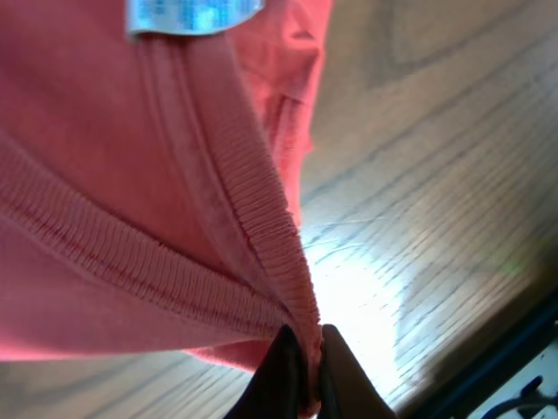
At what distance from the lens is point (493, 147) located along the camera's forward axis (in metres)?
0.196

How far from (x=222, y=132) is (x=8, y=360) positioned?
5.70 inches

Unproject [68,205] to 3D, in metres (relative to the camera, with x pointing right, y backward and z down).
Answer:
(-0.085, -0.159, -0.002)

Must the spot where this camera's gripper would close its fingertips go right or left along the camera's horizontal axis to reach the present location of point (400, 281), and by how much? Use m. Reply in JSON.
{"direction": "right", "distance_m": 0.060}

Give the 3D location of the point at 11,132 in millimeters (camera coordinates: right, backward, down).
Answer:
(-105, -156, -30)

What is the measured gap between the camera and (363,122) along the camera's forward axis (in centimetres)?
18.4

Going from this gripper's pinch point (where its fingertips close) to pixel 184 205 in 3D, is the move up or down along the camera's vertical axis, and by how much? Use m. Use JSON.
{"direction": "up", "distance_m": 0.036}

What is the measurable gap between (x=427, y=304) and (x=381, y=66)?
13.2cm

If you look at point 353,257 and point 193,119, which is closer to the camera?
point 193,119

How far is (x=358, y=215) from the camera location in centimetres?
19.3

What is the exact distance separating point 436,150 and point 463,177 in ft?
0.074

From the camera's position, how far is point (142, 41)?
6.12 inches

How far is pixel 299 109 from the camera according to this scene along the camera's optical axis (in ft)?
0.560

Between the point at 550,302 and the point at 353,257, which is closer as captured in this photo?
the point at 353,257

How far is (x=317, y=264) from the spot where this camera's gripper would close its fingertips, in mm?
101

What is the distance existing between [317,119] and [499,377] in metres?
0.179

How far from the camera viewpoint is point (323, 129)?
0.182 metres

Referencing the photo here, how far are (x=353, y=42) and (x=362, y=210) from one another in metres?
0.081

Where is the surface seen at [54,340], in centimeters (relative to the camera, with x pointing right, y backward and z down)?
(-9.7, -17.1, 5.7)

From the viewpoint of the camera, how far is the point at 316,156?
0.604 ft

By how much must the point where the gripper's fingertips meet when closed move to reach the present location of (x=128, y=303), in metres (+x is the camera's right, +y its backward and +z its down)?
(-0.071, -0.070, 0.006)

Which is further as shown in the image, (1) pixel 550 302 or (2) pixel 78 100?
(1) pixel 550 302

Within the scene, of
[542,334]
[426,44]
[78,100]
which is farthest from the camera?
[542,334]

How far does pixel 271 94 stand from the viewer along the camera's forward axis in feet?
0.549

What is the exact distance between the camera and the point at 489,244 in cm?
20.8

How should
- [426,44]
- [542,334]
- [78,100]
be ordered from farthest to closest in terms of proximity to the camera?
1. [542,334]
2. [426,44]
3. [78,100]

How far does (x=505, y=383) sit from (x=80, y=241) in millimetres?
228
